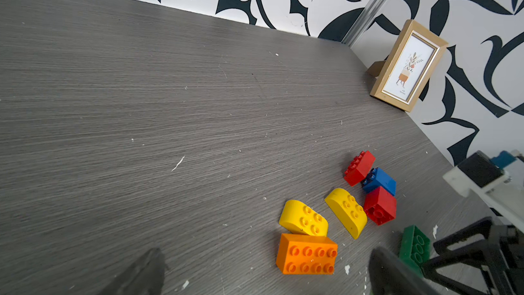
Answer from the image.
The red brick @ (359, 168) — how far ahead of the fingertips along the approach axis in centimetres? 22.4
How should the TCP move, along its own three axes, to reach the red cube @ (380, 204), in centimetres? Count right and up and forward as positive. 17.1, -13.4, 17.8
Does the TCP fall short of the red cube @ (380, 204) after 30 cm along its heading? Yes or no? no
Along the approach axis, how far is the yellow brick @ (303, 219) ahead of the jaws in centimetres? 12.5
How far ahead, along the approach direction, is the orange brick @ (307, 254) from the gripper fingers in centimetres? 8.8
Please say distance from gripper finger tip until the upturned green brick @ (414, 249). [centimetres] 32.2
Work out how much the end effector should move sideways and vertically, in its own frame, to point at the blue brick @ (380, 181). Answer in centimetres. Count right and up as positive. 18.8, -12.5
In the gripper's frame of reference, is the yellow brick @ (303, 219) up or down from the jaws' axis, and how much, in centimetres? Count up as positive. -10.6
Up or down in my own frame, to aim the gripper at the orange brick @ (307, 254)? down
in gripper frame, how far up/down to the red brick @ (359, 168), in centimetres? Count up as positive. -10.5
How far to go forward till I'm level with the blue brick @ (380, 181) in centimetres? 21.9
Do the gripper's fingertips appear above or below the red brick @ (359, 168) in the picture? below
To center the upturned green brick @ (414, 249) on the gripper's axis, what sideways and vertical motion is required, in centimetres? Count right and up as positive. 21.8, -18.5
